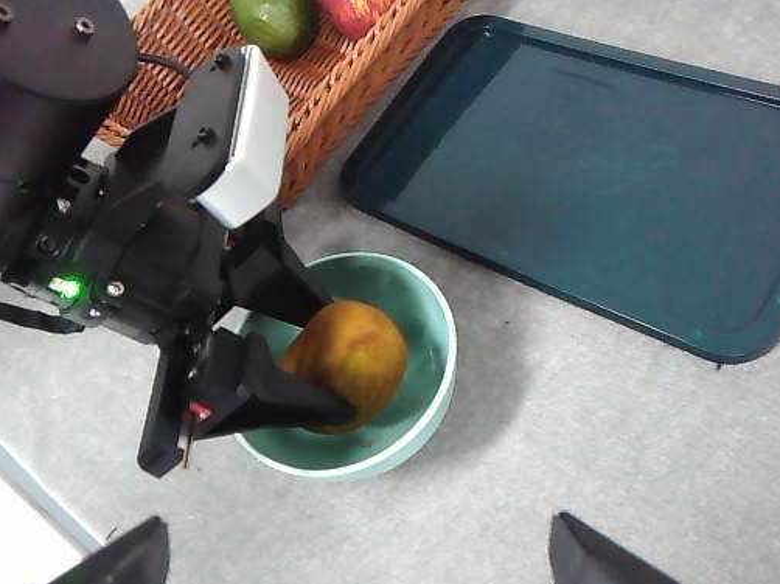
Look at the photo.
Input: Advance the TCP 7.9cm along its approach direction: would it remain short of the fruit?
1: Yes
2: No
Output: 1
